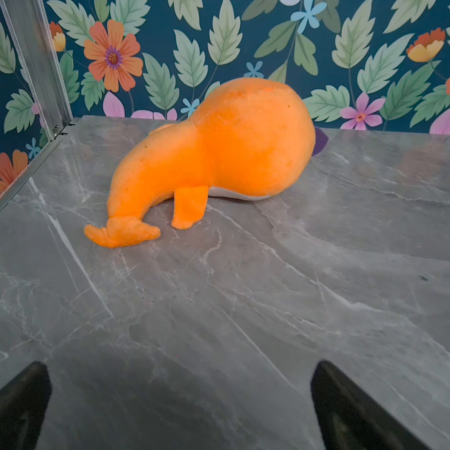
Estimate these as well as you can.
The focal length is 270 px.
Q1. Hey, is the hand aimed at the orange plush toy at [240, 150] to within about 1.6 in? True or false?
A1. false

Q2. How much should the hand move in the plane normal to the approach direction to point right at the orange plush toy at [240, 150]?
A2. 1.8 in to the right, then 1.3 in up

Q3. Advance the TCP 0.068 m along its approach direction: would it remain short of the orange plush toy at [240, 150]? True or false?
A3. true

